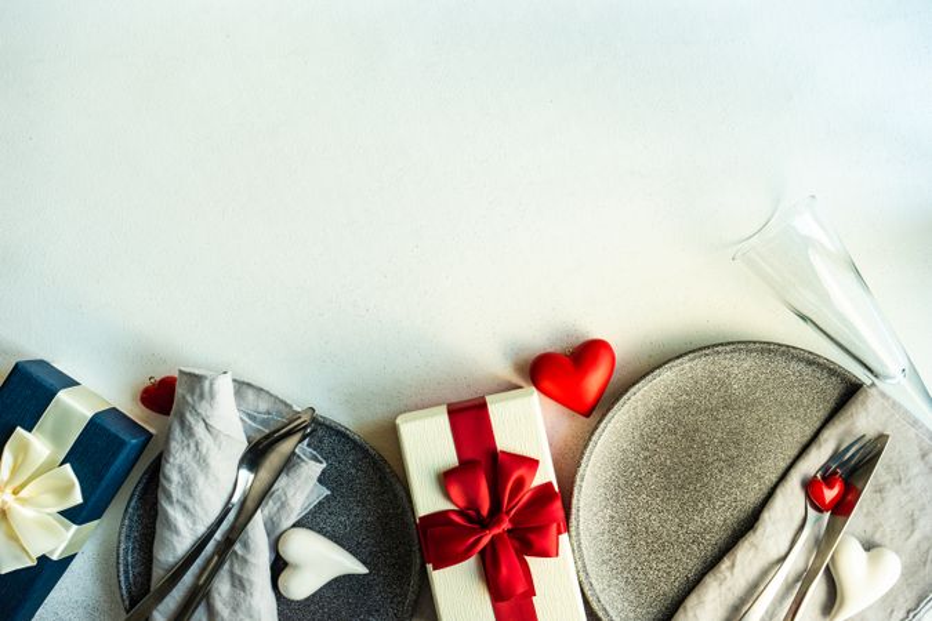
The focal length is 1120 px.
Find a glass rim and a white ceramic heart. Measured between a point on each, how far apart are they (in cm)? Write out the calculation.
Glass rim: at (772, 224), depth ≈ 77.1 cm
White ceramic heart: at (312, 562), depth ≈ 74.1 cm
Offset across the image ≈ 38.6 cm
Depth offset = 77.1 − 74.1 = 3.0 cm
Distance = √(offset across the image² + depth offset²) = √(38.6² + 3.0²) = 38.7 cm
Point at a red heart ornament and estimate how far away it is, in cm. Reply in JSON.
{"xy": [575, 376], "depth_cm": 74.8}
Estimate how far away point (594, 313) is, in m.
0.775
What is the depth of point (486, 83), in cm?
77.9
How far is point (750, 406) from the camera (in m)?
0.746
